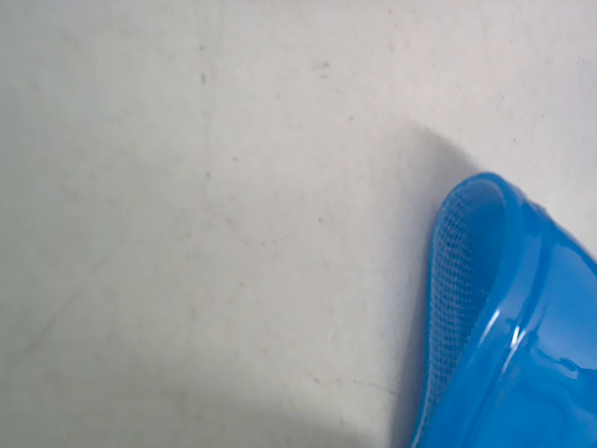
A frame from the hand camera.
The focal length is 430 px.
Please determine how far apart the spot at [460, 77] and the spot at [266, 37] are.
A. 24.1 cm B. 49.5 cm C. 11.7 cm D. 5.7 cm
D
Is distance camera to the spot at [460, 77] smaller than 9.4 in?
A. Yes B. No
A
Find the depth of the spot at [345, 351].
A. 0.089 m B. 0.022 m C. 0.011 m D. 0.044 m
A
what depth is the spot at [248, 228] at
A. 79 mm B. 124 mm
A
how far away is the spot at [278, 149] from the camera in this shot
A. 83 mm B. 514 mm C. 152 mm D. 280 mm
A
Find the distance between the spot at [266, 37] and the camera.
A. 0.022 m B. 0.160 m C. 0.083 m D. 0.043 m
C
